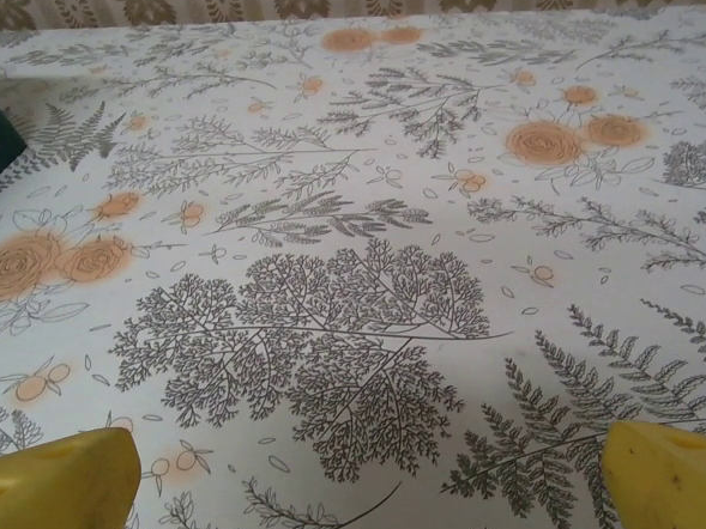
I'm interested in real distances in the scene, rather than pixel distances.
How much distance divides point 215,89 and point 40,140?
117mm

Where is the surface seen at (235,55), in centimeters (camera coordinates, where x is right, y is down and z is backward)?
(-8.9, -15.9, -35.8)

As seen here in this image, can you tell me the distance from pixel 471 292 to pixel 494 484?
0.077m

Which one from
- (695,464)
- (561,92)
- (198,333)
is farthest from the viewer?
(561,92)

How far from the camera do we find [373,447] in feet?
0.527

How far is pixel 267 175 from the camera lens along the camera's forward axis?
10.30 inches

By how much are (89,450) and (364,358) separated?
0.114 meters

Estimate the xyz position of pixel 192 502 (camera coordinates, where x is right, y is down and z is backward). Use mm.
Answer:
(-53, 79, -155)

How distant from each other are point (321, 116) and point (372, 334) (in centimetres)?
16.2

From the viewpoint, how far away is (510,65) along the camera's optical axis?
312 mm

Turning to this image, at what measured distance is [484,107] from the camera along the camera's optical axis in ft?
0.933

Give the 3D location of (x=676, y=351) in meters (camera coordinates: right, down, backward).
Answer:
(0.122, 0.033, -0.171)

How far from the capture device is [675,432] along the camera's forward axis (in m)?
0.082

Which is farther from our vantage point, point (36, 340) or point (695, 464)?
point (36, 340)

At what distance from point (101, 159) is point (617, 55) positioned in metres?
0.341

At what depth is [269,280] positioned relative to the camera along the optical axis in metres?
0.213

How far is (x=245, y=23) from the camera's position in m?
0.395

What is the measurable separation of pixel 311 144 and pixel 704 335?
213mm

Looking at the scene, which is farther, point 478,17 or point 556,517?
point 478,17

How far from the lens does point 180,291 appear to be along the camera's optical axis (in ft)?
0.701

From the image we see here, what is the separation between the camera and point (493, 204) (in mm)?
230

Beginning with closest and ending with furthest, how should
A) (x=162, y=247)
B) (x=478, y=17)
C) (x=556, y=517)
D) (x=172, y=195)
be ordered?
(x=556, y=517) < (x=162, y=247) < (x=172, y=195) < (x=478, y=17)

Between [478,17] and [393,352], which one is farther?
[478,17]
